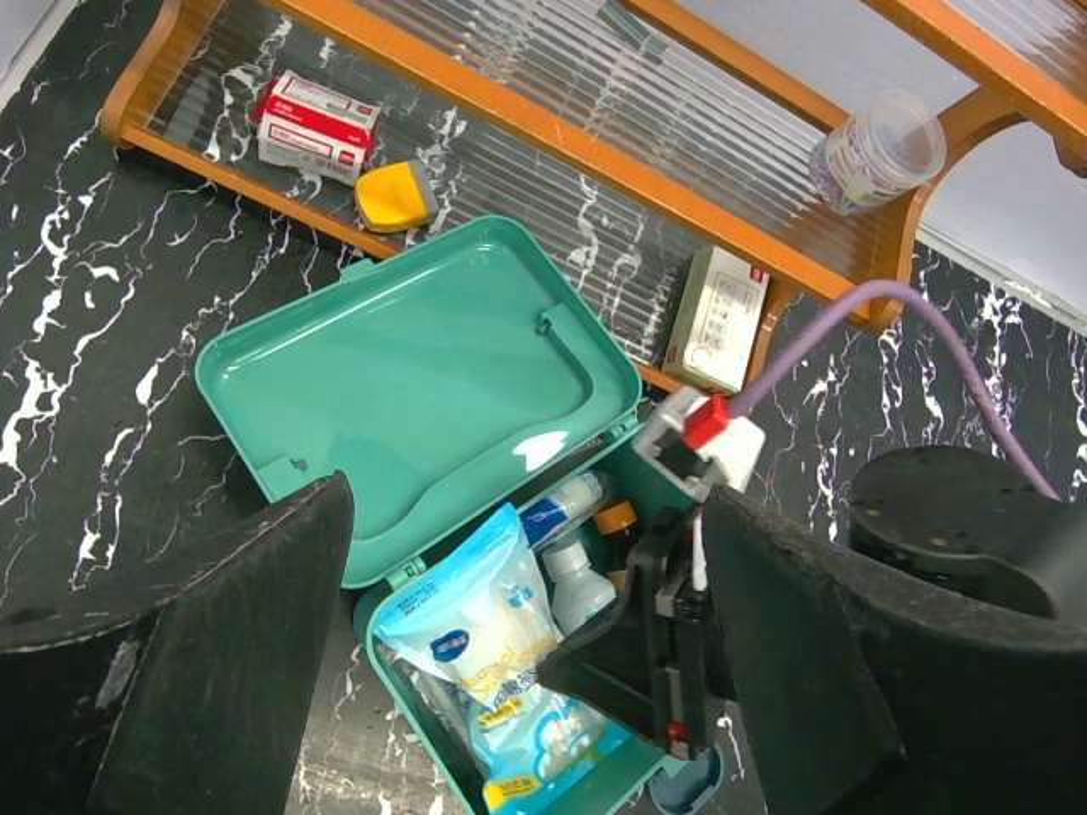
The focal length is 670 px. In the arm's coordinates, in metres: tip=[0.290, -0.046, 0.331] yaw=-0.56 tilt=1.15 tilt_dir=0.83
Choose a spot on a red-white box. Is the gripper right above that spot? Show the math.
Red-white box: at (315, 128)
Where the gripper would land: (380, 540)
Offset right in the image: about -0.051 m
Offset up in the image: about 0.275 m
Image right, in the arm's axes = (cos(yaw), sin(yaw)) = (cos(-0.56), sin(-0.56)) = (0.847, -0.531)
Image up, in the arm's axes = (-sin(yaw), cos(yaw)) = (0.531, 0.847)
Move = offset right * image right + offset up * image up = -0.051 * (0.847, -0.531) + 0.275 * (0.531, 0.847) = (0.103, 0.260) m
Target = tip + move = (0.290, -0.046) + (0.103, 0.260) = (0.393, 0.214) m
Length of the move = sqrt(0.103^2 + 0.260^2) = 0.280 m
Lined up (within 0.02 m)? 0.280 >= 0.02, so no
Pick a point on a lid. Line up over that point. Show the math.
Lid: at (447, 372)
Where the gripper would land: (380, 540)
Offset right in the image: about 0.037 m
Offset up in the image: about 0.100 m
Image right, in the arm's axes = (cos(yaw), sin(yaw)) = (cos(-0.56), sin(-0.56)) = (0.847, -0.531)
Image up, in the arm's axes = (-sin(yaw), cos(yaw)) = (0.531, 0.847)
Move = offset right * image right + offset up * image up = 0.037 * (0.847, -0.531) + 0.100 * (0.531, 0.847) = (0.084, 0.065) m
Target = tip + move = (0.290, -0.046) + (0.084, 0.065) = (0.374, 0.019) m
Length of the move = sqrt(0.084^2 + 0.065^2) = 0.106 m
Lined up before moving (within 0.02 m)? 0.106 >= 0.02, so no
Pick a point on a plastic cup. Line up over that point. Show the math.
Plastic cup: at (889, 148)
Where the gripper would land: (380, 540)
Offset right in the image: about 0.267 m
Offset up in the image: about 0.230 m
Image right, in the arm's axes = (cos(yaw), sin(yaw)) = (cos(-0.56), sin(-0.56)) = (0.847, -0.531)
Image up, in the arm's axes = (-sin(yaw), cos(yaw)) = (0.531, 0.847)
Move = offset right * image right + offset up * image up = 0.267 * (0.847, -0.531) + 0.230 * (0.531, 0.847) = (0.348, 0.053) m
Target = tip + move = (0.290, -0.046) + (0.348, 0.053) = (0.638, 0.007) m
Length of the move = sqrt(0.348^2 + 0.053^2) = 0.352 m
Lined up before moving (within 0.02 m)? 0.352 >= 0.02, so no
